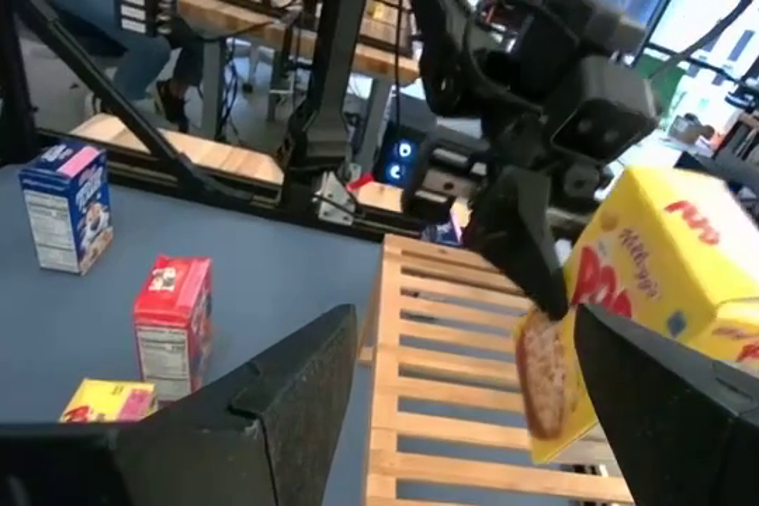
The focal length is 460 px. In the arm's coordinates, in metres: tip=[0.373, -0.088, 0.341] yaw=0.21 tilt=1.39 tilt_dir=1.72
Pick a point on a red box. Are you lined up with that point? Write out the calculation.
Red box: pixel (173, 304)
Spot straight below the gripper: below the image
Error right in the image ≈ -0.158 m
Error up in the image ≈ 0.196 m
Image right, in the arm's axes = (cos(yaw), sin(yaw)) = (cos(0.21), sin(0.21)) = (0.978, 0.208)
Image up, in the arm's axes = (-sin(yaw), cos(yaw)) = (-0.208, 0.978)
Move = error right · image right + error up · image up = -0.158 · (0.978, 0.208) + 0.196 · (-0.208, 0.978) = (-0.195, 0.159) m
Goal = tip + move = (0.373, -0.088) + (-0.195, 0.159) = (0.178, 0.071) m
Length of the move = √((-0.195)² + 0.159²) = 0.252 m
Lined up (within 0.02 m)? 0.252 ≥ 0.02, so no
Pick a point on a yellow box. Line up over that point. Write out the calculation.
Yellow box: pixel (107, 401)
Spot straight below the gripper: below the image
Error right in the image ≈ -0.155 m
Error up in the image ≈ 0.105 m
Image right, in the arm's axes = (cos(yaw), sin(yaw)) = (cos(0.21), sin(0.21)) = (0.978, 0.208)
Image up, in the arm's axes = (-sin(yaw), cos(yaw)) = (-0.208, 0.978)
Move = error right · image right + error up · image up = -0.155 · (0.978, 0.208) + 0.105 · (-0.208, 0.978) = (-0.173, 0.070) m
Goal = tip + move = (0.373, -0.088) + (-0.173, 0.070) = (0.200, -0.018) m
Length of the move = √((-0.173)² + 0.070²) = 0.187 m
Lined up before moving (within 0.02 m)? 0.187 ≥ 0.02, so no
